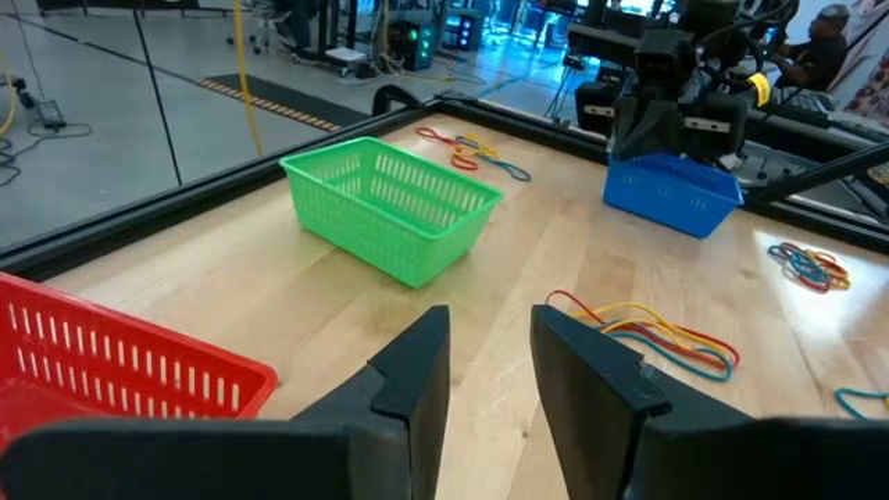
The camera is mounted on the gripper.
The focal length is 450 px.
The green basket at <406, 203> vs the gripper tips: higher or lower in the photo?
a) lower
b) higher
b
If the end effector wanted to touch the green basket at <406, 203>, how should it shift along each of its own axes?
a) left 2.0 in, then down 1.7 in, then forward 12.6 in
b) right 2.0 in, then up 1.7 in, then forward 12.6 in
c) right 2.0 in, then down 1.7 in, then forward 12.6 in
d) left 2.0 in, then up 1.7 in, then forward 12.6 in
a
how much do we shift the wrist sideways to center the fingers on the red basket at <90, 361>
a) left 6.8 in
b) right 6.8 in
a
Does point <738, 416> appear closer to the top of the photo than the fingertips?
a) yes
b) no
b
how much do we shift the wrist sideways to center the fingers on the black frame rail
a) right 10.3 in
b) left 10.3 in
b
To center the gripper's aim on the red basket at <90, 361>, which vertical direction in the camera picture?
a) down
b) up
a
